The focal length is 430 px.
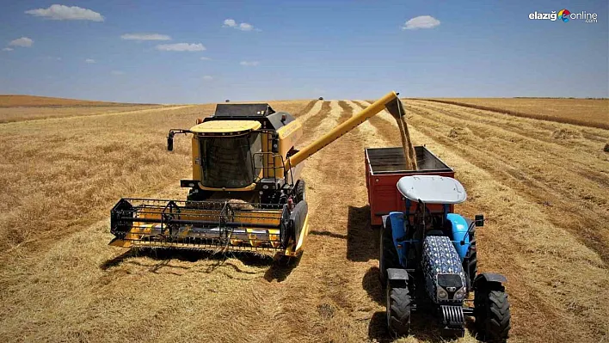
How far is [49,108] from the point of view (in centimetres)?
7262

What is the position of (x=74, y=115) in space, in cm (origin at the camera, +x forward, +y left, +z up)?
(4638, 2500, 607)

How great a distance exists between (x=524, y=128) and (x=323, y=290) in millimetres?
22847

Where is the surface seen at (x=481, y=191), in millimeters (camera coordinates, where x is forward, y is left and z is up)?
(12117, -5017, -562)

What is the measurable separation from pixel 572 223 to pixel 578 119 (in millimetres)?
25766

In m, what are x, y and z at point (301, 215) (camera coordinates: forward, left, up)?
(7.96, 0.06, -0.82)

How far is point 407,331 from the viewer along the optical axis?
16.9ft

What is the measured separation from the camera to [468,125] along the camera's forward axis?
1067 inches

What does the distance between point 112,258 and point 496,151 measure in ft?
52.7

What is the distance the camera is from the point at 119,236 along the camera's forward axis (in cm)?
784

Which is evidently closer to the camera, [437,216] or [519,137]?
[437,216]

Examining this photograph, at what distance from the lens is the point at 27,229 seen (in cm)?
952

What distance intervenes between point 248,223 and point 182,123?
28138 mm

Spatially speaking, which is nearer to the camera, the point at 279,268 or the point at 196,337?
the point at 196,337

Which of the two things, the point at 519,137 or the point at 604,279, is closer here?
the point at 604,279

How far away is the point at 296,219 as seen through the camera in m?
7.45

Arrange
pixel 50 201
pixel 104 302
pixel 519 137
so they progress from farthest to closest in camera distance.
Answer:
pixel 519 137, pixel 50 201, pixel 104 302

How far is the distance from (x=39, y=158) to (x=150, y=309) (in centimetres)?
1411

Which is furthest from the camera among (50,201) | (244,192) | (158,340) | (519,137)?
(519,137)

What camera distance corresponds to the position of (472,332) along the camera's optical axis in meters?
5.31

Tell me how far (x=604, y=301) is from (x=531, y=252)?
73.3 inches

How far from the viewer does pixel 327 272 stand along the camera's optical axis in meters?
7.39

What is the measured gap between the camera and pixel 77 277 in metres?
7.12
